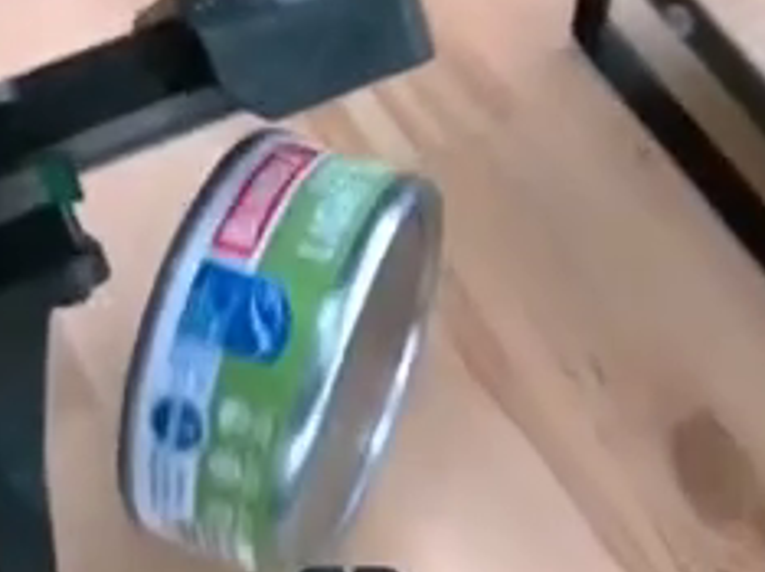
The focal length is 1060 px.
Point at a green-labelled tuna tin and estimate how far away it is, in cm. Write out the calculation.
Location: (292, 295)
Endpoints: (207, 553), (343, 157)
Size in the image = √((343 − 207)² + (553 − 157)²) = 419 px
Actual size ≈ 7.4 cm
Distance from the camera = focal length × actual size / size in the image = 1060 × 7.4 / 419 = 18.7 cm
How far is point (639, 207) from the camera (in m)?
0.264
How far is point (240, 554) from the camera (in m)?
0.187
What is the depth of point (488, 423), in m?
0.249
